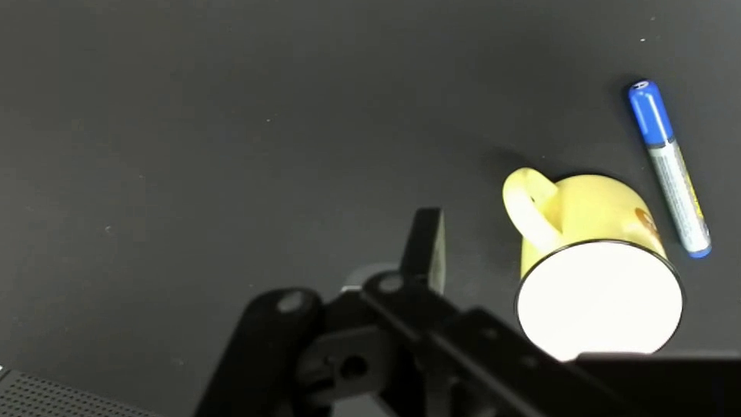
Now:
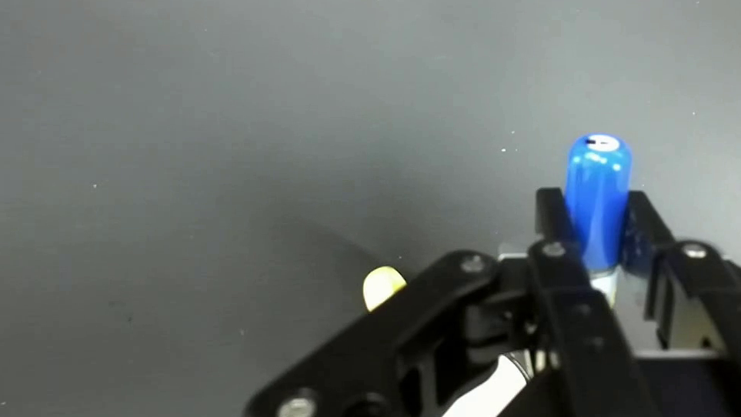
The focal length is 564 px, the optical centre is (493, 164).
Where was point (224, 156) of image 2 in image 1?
[364, 80]
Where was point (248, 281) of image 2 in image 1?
[408, 186]
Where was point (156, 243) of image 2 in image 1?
[326, 161]
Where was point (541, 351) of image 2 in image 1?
on the gripper
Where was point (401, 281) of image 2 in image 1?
[544, 182]
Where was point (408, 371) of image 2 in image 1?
on the gripper
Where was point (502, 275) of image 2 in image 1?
on the gripper
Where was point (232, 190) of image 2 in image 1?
[378, 110]
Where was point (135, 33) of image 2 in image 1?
out of view
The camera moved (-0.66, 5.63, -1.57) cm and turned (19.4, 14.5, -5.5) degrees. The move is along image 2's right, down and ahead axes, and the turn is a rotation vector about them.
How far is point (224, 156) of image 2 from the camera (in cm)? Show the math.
Match in image 1: (364, 80)
Lens distortion: small
With the camera's turn undone = (364, 80) rotated by (-19.4, -14.5, 5.5) degrees = (199, 254)
Shift in y = 254 - 156 = 98 px
Pixels from centre = 254 - 164 = 90 px
Depth = (focal length * move down - pixels from centre * move ahead) / shift = (564 * 5.63 - 90 * (-1.57)) / 98 = (3175.32 - (-141.3)) / 98 = 3316.62 / 98 = 33.8 cm
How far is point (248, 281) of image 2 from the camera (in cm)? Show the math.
Match in image 1: (408, 186)
Lens distortion: small
With the camera's turn undone = (408, 186) rotated by (-19.4, -14.5, 5.5) degrees = (226, 381)
Shift in y = 381 - 281 = 100 px
Pixels from centre = 381 - 164 = 217 px
Depth = (focal length * move down - pixels from centre * move ahead) / shift = (564 * 5.63 - 217 * (-1.57)) / 100 = (3175.32 - (-340.69)) / 100 = 3516.01 / 100 = 35.2 cm
